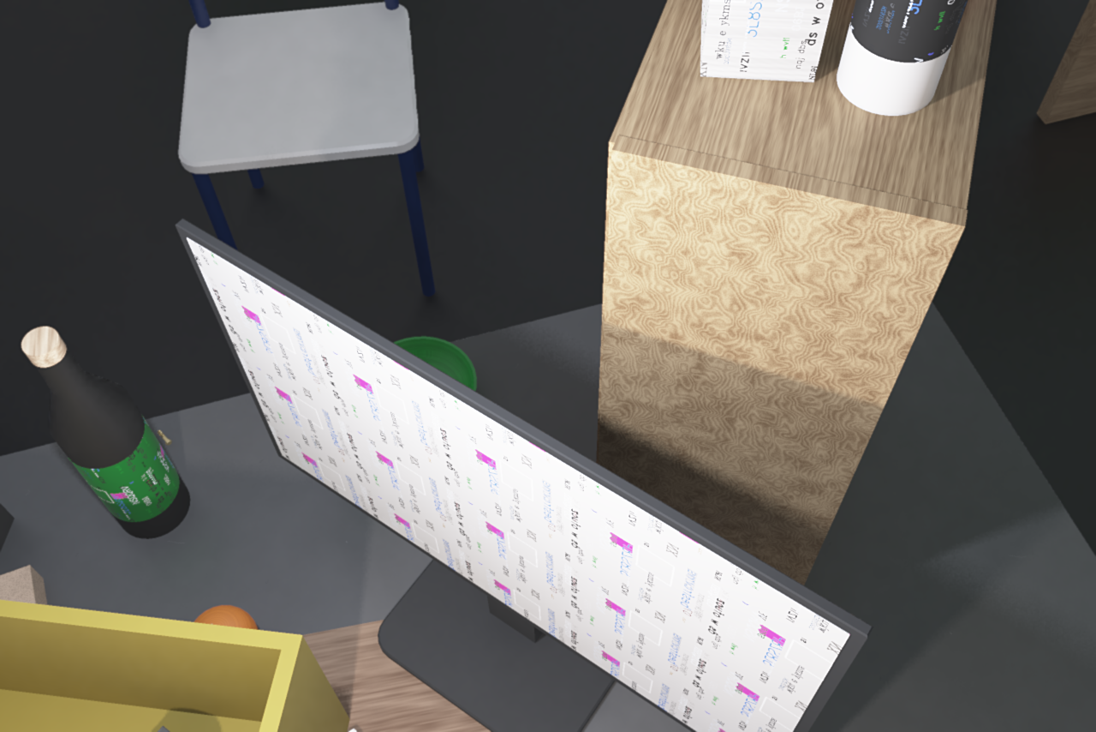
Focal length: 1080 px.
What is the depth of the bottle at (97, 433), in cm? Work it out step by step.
Actual size ≈ 7.6 cm
Edges: (67, 456), (135, 405)
Size in pixels = √((135 - 67)² + (456 - 405)²) = 85 px
Distance = focal length × actual size / size in pixels = 1080 × 7.6 / 85 = 96.6 cm
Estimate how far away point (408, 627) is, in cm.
105.9
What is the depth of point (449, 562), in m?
0.990
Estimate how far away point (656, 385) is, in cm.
82.6
